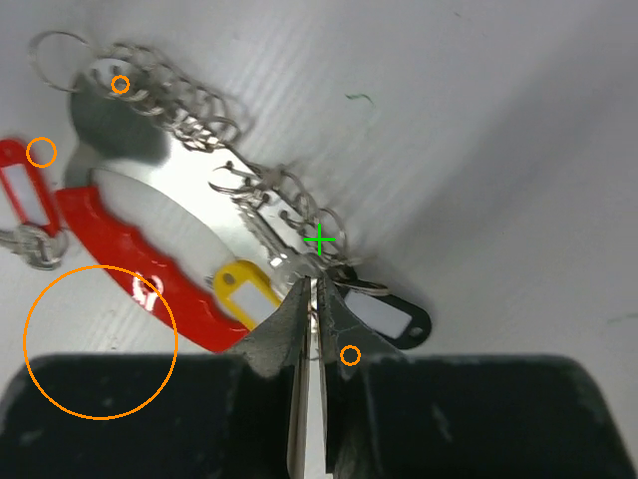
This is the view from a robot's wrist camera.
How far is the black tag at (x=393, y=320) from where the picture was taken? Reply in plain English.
Estimated at 16.7 cm.

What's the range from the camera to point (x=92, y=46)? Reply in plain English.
I'd say 15.5 cm.

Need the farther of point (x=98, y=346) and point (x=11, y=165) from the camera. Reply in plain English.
That would be point (x=98, y=346).

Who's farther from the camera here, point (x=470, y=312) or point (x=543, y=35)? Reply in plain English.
Point (x=470, y=312) is further away.

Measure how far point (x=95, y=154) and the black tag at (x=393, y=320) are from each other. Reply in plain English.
approx 14.9 cm

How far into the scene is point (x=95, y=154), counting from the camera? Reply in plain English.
Depth: 17.0 cm.

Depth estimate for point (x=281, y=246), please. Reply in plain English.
Estimated at 16.7 cm.

